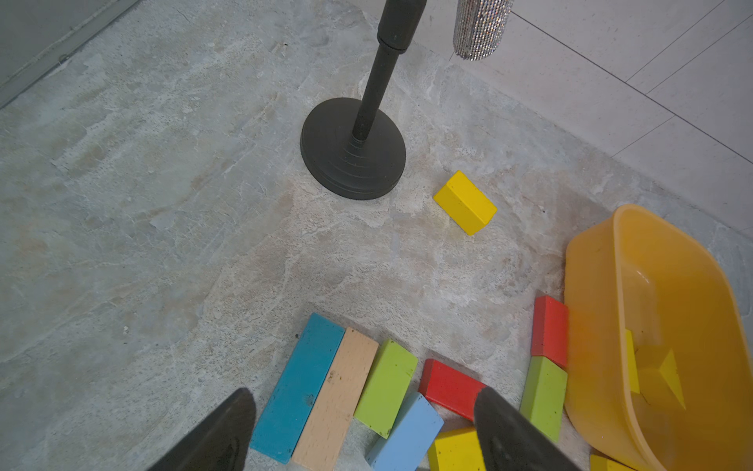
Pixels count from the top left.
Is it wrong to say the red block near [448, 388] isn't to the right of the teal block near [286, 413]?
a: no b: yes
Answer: b
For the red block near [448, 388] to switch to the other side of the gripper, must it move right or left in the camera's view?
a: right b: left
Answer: b
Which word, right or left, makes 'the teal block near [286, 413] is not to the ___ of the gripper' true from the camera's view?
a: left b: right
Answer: b
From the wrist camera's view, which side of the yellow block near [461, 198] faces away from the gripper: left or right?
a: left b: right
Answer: b
